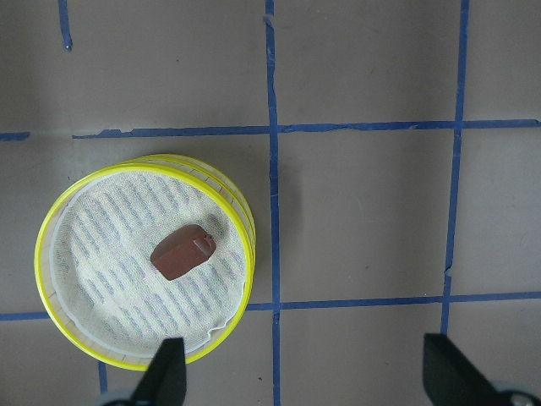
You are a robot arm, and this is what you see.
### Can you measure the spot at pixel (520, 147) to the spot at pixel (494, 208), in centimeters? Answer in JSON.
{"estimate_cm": 8.4}

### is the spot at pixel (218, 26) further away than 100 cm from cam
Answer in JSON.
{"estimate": false}

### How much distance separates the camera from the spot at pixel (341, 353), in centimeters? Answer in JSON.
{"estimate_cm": 55.6}

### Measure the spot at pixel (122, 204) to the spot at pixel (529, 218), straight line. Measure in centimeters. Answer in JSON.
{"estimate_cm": 51.6}

